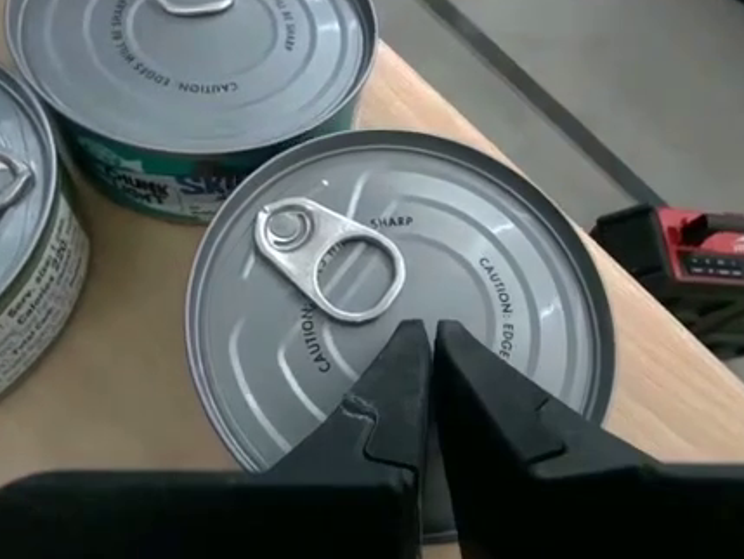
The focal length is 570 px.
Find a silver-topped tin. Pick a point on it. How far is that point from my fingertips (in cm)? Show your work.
Where the fingertips would meet: pixel (441, 355), depth ≈ 10.9 cm
Silver-topped tin: pixel (495, 268), depth ≈ 12.3 cm
Ahead = object depth - fingertip depth = 12.3 - 10.9 = 1.4 cm
Right of the fingertips ≈ 1.3 cm
Down from the fingertips ≈ -1.6 cm
Straight-line distance = √(ahead² + right² + down²) = √(1.4² + 1.3² + (-1.6)²) = 2.5 cm
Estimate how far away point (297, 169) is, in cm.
12.6
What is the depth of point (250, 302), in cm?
11.5
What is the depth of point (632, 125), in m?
1.575
